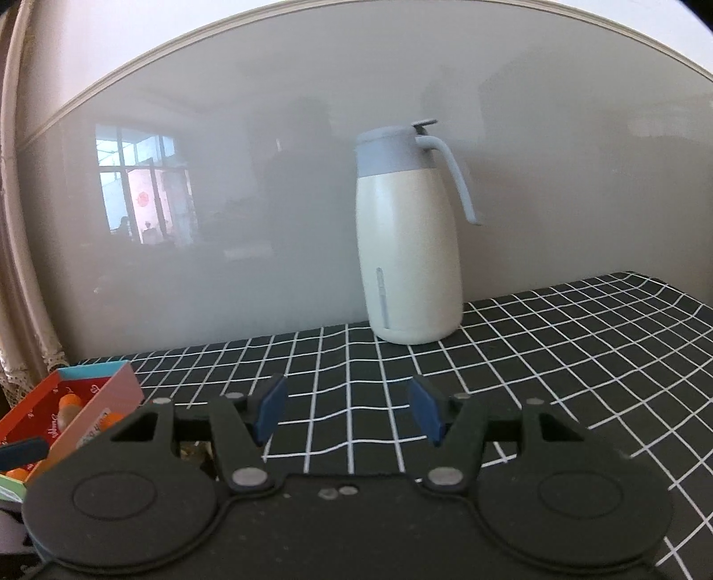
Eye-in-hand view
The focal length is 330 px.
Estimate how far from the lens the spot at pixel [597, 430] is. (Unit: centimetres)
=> 20.5 centimetres
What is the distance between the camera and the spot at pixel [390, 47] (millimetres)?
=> 408 millimetres
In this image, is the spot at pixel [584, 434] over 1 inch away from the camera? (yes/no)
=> yes
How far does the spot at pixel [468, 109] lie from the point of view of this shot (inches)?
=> 17.2 inches
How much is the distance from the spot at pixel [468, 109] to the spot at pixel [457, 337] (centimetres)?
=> 35.3 centimetres
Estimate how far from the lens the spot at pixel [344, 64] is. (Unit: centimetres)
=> 41.9 centimetres
